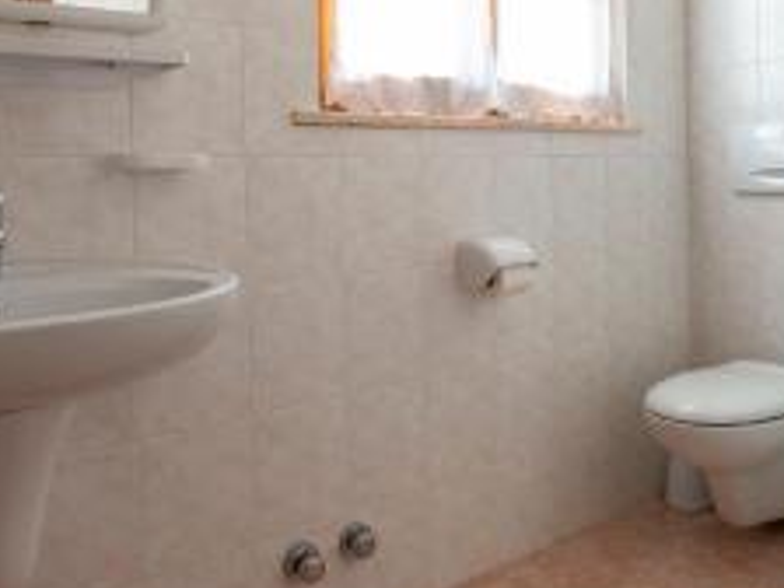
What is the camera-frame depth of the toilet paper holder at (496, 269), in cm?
197.1
